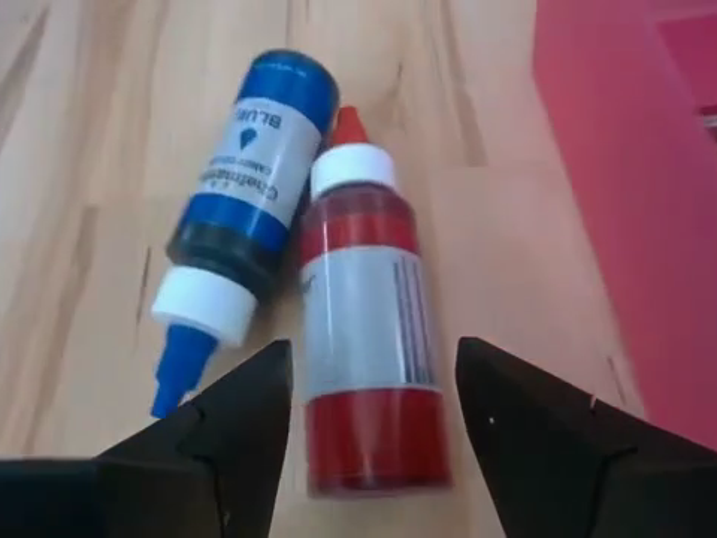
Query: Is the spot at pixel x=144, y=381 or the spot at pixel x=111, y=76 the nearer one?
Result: The spot at pixel x=144, y=381
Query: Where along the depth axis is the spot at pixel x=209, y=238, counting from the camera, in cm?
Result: Approx. 13.4 cm
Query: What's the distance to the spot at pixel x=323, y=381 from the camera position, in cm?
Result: Approx. 11.3 cm
